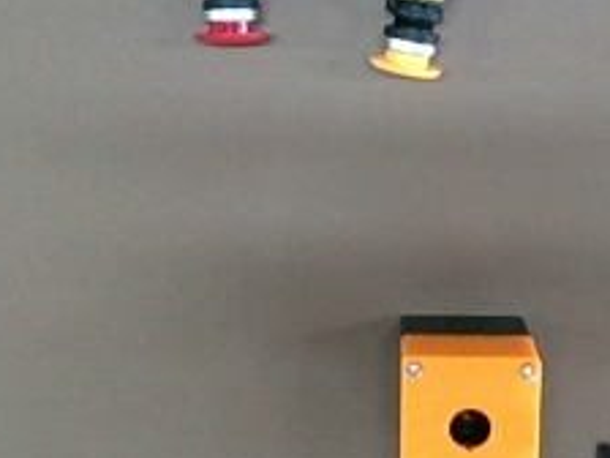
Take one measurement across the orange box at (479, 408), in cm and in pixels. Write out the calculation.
True size: about 7.2 cm
Edge pixels: (401, 408), (540, 408)
Size in pixels = 540 - 401 = 139 px
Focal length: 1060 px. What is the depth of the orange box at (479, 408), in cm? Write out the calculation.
Distance from the camera = focal length * true size / size in pixels = 1060 * 7.2 / 139 = 54.9 cm
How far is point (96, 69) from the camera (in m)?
0.587
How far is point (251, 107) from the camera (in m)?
0.588
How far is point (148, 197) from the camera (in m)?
0.597
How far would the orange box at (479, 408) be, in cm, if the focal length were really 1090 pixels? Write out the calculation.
Distance from the camera = focal length * true size / size in pixels = 1090 * 7.2 / 139 = 56.5 cm
